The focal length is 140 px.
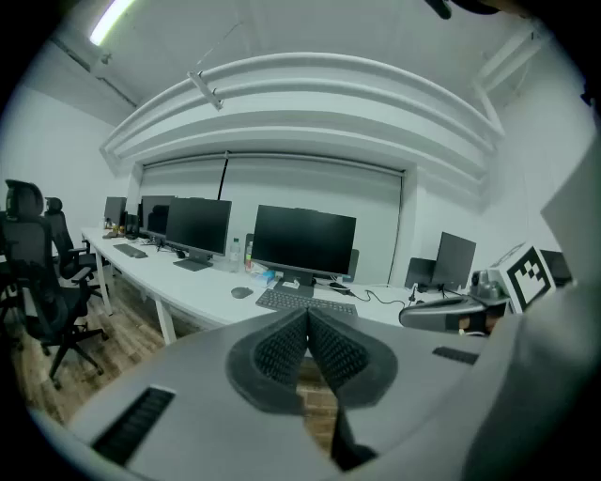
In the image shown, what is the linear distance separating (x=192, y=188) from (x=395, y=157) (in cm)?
206.9

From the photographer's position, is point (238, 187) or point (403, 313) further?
point (238, 187)

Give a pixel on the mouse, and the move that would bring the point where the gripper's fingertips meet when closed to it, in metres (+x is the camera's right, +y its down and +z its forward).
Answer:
(242, 292), offset (-0.283, 0.184, 0.472)

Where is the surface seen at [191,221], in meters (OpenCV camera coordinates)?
(-0.723, -0.117, 0.763)

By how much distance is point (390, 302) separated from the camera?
68.7 centimetres

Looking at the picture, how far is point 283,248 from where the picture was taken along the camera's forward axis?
74.8 centimetres

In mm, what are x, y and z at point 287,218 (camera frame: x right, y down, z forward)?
(-88, -112, 748)

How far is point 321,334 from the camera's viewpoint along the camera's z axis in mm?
84

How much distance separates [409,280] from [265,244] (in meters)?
1.07

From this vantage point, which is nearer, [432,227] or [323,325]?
[323,325]

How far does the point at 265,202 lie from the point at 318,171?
1.845ft

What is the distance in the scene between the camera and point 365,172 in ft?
3.84

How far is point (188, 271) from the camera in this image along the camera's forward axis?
0.69m

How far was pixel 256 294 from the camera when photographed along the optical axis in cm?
62.6

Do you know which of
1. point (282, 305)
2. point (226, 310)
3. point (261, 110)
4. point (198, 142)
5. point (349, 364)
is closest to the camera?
point (349, 364)

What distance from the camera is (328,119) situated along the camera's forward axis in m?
0.95

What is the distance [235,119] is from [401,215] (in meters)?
1.73

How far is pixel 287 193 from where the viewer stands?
123.4 centimetres
